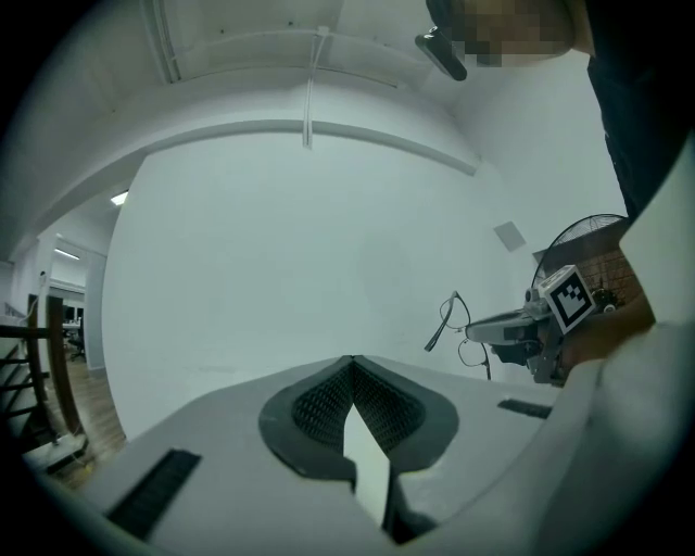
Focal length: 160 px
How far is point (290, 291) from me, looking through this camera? Around 52.7 centimetres.
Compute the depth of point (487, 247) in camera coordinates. 85.3 centimetres.
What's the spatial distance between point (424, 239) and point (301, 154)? ~70.3 centimetres
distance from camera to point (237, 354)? About 44.2 centimetres from the camera.
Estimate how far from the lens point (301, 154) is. Close to 65.2 centimetres.
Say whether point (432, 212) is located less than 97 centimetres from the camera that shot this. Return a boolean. True
